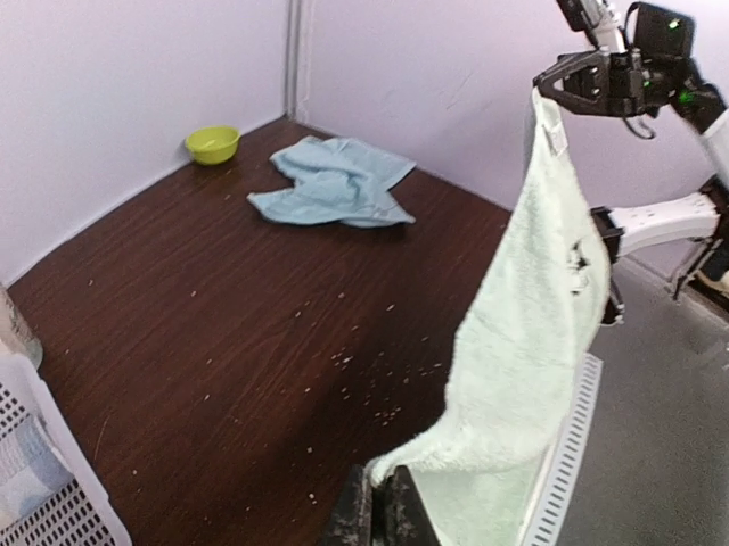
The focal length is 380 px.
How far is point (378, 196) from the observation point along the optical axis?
656mm

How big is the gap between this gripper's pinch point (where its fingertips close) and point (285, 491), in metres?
0.305

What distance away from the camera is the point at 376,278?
55.0 centimetres

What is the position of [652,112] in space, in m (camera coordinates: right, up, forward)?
(0.323, 0.201, 0.334)

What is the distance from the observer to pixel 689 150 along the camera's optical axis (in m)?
0.508

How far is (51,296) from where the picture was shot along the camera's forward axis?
0.438 m

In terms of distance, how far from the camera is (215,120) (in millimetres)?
738

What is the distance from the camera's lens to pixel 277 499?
0.332 meters

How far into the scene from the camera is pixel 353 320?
1.630 feet

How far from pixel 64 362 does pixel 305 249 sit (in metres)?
0.387

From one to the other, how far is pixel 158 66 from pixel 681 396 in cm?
106.2

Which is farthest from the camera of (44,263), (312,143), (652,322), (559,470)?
(312,143)

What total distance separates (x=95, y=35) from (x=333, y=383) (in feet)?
2.108

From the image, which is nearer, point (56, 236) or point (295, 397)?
point (295, 397)

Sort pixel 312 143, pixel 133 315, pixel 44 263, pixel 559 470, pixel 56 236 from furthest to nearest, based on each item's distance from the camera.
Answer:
pixel 312 143
pixel 56 236
pixel 44 263
pixel 133 315
pixel 559 470

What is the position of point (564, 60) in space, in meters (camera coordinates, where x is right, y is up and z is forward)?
(0.185, 0.217, 0.297)

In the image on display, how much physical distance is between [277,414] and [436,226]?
412mm

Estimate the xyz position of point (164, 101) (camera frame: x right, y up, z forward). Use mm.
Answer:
(-397, 347, 597)

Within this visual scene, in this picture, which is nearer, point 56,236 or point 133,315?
point 133,315

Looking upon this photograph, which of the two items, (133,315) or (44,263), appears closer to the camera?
(133,315)

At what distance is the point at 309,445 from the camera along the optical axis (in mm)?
378

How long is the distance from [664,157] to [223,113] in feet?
2.975

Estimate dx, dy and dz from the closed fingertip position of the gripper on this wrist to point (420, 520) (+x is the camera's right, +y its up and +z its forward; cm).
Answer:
(0.8, 0.6, -2.7)

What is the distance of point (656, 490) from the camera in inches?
14.18

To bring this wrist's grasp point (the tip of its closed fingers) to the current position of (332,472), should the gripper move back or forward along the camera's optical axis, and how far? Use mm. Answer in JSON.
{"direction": "forward", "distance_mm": 268}

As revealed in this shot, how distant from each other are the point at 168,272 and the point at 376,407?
1.154ft

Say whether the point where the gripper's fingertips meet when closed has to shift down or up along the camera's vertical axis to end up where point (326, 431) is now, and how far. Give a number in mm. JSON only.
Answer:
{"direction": "down", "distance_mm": 106}
